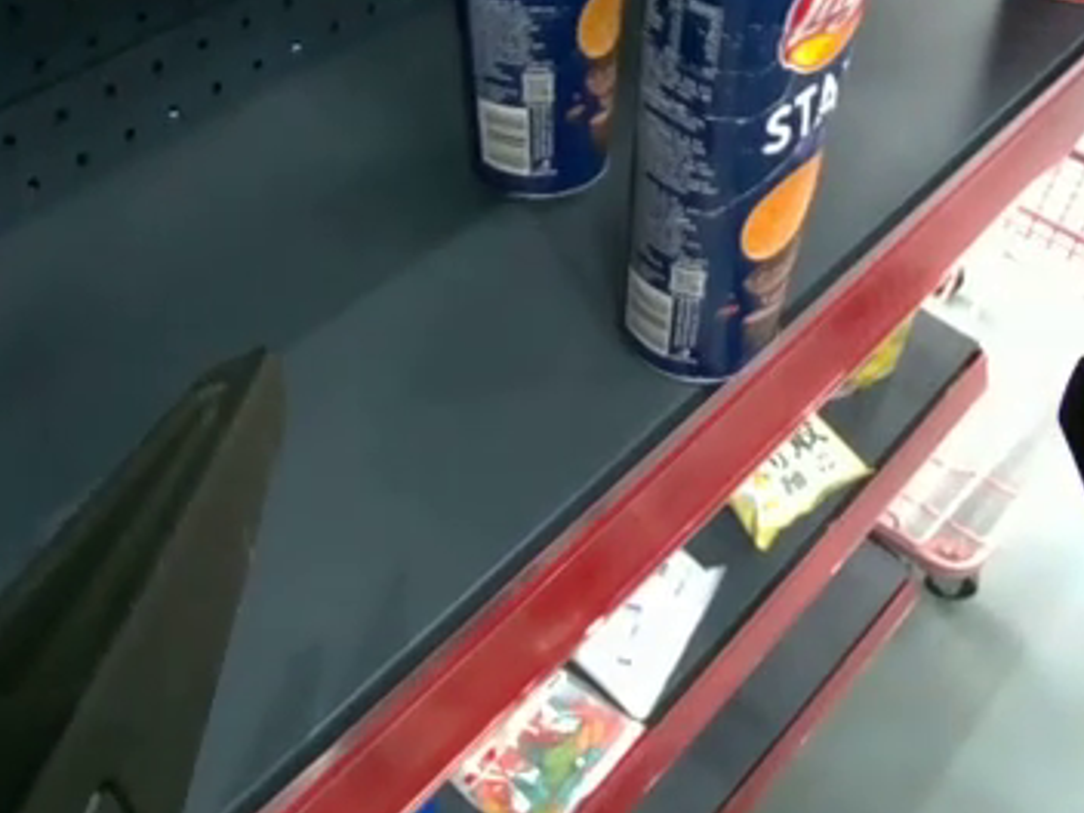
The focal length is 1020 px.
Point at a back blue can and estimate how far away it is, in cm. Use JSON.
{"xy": [534, 32], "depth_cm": 42.1}
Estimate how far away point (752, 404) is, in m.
0.420
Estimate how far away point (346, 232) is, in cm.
46.1
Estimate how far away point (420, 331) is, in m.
0.425
